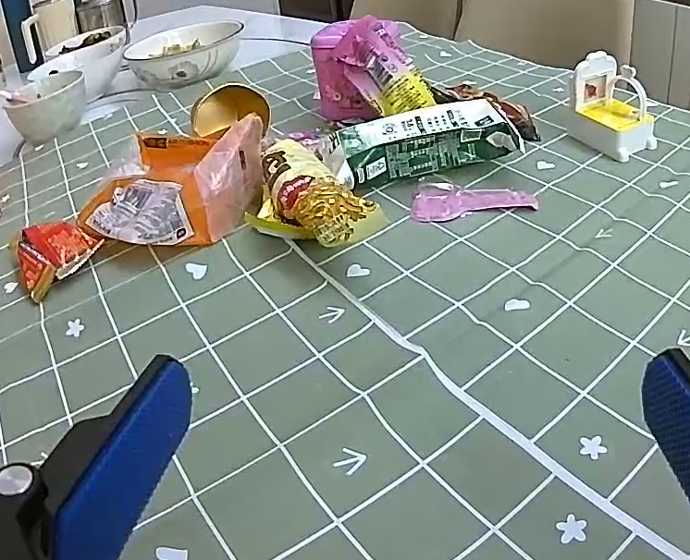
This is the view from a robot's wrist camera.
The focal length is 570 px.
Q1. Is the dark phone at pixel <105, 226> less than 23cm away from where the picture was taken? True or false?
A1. Not visible

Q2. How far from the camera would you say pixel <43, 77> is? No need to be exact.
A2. 73cm

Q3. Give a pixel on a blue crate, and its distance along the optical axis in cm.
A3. Not in this picture

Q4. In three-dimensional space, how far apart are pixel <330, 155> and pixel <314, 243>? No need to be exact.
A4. 9cm

